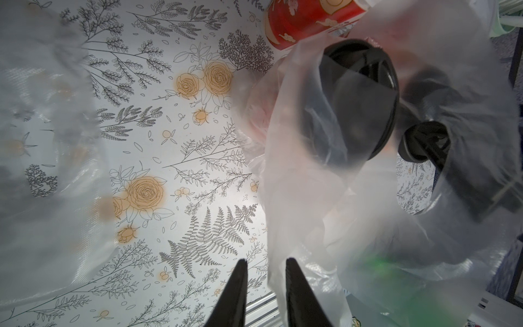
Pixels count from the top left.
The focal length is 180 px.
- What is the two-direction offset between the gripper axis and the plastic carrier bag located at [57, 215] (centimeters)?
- 23.2 centimeters left and 5.4 centimeters down
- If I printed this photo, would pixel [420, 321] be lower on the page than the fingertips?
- Yes
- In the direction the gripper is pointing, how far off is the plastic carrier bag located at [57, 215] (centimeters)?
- Approximately 9.7 centimeters
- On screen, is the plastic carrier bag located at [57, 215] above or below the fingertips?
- Above
